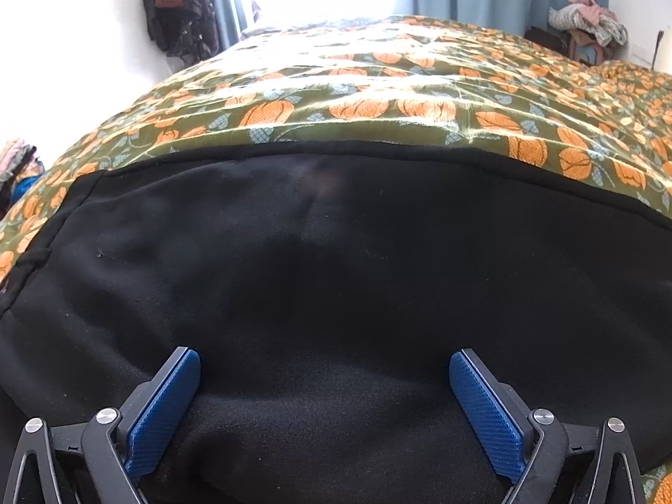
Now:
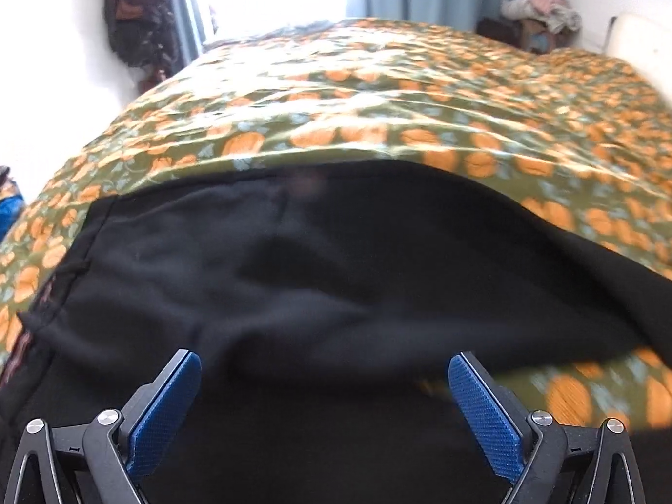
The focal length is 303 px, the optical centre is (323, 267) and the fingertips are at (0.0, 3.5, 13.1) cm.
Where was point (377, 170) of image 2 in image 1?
[445, 155]
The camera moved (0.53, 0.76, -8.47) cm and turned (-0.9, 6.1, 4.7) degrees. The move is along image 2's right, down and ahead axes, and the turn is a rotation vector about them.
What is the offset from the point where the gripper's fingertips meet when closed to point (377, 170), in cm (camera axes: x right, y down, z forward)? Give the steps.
Same point in image 1: (445, 155)
Lens distortion: too large to triangulate
Estimated depth ~ 22.6 cm
Right of the camera ~ 4.3 cm
Down from the camera ~ -7.7 cm
Offset = (right, down, depth) - fingertips = (4.3, -7.7, 22.6) - (0.0, 3.5, 13.1) = (4.3, -11.2, 9.5) cm
Would closing now pinch that exact spot? no
